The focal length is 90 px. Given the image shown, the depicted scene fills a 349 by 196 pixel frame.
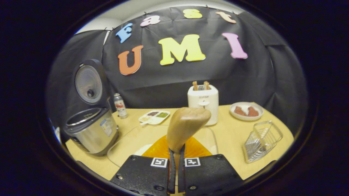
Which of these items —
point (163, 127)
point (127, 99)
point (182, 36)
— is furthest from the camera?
point (127, 99)

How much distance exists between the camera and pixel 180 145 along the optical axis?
9.3 centimetres

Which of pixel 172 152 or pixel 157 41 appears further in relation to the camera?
pixel 157 41

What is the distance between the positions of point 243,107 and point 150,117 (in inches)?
23.39

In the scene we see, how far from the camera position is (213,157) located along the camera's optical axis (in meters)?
0.064

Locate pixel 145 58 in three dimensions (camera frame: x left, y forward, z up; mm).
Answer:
(252, 660, 405)

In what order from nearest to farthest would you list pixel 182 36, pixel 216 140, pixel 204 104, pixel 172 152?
pixel 172 152
pixel 216 140
pixel 204 104
pixel 182 36

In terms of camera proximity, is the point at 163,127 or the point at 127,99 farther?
the point at 127,99

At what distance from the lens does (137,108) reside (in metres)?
0.738

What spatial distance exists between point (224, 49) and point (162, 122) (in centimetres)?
76.7

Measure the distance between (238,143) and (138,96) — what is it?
0.800 meters

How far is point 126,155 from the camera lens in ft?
0.686

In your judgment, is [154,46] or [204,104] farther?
[154,46]

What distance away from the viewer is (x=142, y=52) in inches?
25.52

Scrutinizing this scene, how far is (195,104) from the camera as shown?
1.113 feet

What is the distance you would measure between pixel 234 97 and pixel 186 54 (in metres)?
0.560

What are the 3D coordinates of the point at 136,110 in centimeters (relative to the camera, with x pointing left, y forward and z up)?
(33.2, 70.4, -10.0)

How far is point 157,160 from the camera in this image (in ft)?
0.212

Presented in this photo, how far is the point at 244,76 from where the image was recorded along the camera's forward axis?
527 millimetres

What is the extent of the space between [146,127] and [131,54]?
2.476ft

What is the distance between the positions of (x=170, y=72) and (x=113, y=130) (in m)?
0.602

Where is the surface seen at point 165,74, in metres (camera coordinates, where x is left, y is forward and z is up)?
(0.073, 0.680, 0.232)

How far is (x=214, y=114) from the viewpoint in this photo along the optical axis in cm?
33.6
